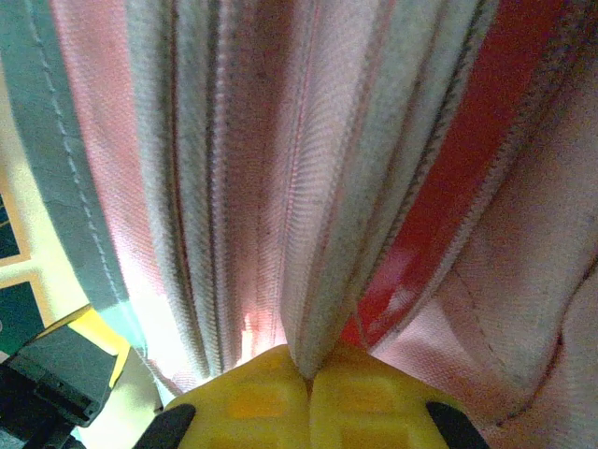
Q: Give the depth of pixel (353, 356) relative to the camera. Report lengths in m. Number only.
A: 0.080
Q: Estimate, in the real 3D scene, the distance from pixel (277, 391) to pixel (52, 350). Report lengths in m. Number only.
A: 0.219
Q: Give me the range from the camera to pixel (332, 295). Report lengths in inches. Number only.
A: 2.8
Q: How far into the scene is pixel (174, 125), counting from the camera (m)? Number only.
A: 0.067
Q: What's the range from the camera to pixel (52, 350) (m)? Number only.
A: 0.225
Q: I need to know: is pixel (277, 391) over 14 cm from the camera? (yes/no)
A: no
